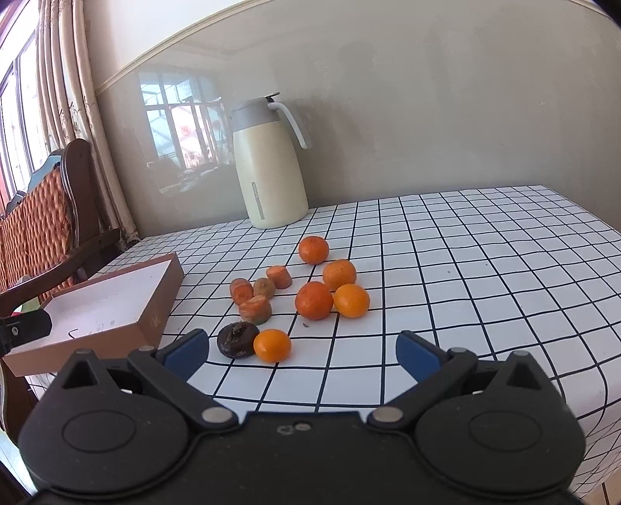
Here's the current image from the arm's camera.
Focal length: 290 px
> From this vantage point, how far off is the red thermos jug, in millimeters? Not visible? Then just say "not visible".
not visible
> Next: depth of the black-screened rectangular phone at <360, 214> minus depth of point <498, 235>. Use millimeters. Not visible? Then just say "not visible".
not visible
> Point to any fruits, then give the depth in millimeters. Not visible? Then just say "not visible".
<299, 295>, 293 mm
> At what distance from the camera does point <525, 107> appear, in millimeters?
454 mm
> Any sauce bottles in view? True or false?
false
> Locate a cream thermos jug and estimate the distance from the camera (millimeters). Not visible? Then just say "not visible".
<271, 175>, 553 mm
